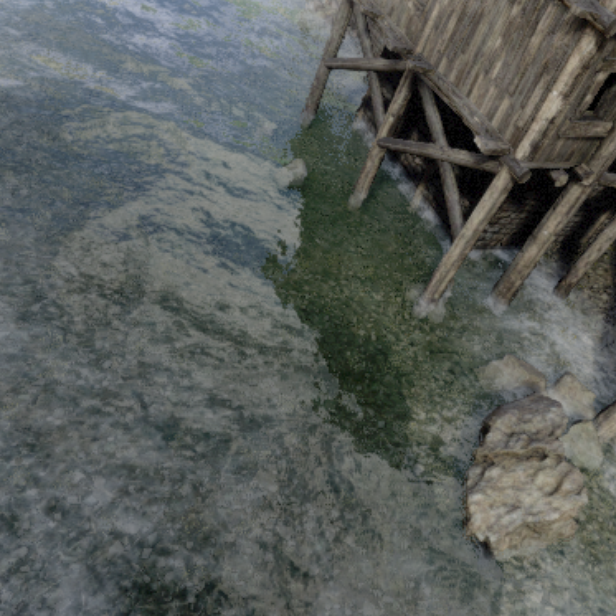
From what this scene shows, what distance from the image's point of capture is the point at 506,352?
1314 centimetres

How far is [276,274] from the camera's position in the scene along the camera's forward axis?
44.1 ft

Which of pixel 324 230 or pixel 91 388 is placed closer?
pixel 91 388

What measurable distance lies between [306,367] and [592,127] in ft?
25.7

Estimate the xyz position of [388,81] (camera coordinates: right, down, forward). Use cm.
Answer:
(288, -782, 1855)

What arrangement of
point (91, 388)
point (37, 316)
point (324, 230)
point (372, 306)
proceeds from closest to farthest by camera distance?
point (91, 388)
point (37, 316)
point (372, 306)
point (324, 230)

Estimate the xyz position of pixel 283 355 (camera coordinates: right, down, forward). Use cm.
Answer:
(-50, 106, 1157)

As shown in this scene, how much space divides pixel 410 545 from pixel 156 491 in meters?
4.44

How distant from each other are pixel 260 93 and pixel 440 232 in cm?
914

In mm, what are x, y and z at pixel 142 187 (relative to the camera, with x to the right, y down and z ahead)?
(-4279, -3145, 14540)

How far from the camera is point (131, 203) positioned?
14.0 meters

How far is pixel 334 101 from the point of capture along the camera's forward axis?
849 inches

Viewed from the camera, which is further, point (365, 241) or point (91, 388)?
point (365, 241)

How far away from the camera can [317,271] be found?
45.8ft

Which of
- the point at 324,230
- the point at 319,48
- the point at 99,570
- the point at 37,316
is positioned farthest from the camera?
the point at 319,48

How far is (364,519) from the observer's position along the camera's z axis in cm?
921

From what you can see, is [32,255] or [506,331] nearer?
[32,255]

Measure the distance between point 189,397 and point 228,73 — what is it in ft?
49.7

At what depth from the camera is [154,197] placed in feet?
47.3

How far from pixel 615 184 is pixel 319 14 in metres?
20.3

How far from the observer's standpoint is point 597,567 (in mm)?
9374

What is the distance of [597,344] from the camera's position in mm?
13851

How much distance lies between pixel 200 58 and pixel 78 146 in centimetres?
832
